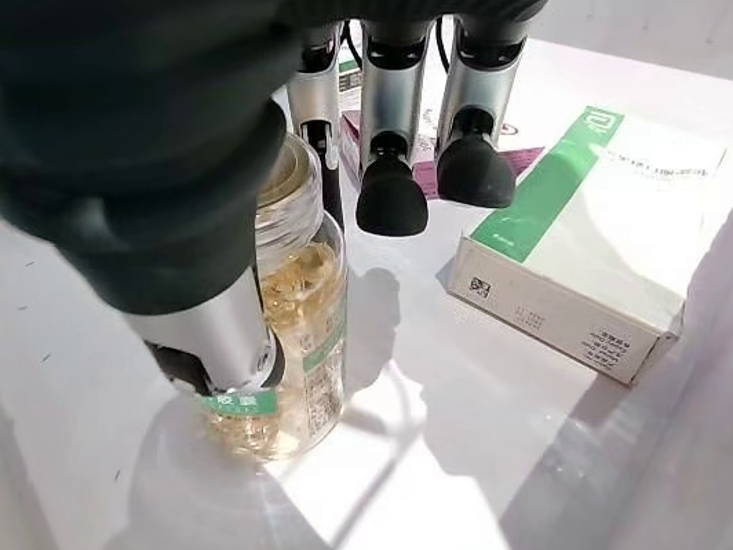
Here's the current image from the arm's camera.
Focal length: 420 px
> Distance from camera to the green-and-white box seen at (587, 239) minus distance to the spot at (53, 456): what is it in cm?
2.9
> I want to know how far the spot at (267, 496) is from the camera. In cm, please.
14.0
> Nearer to camera: the spot at (637, 98), or the spot at (379, 546)?
spot at (379, 546)
> Okay, how far behind the spot at (130, 513) does the spot at (684, 203) sit in cm?
6.1
> Estimate how far the spot at (130, 513) lies from the green-and-white box seen at (587, 239) in the physical scene. In cm, please.
19.7
> Tell me the distance from the viewpoint to the spot at (550, 75). In cm, please.
26.8
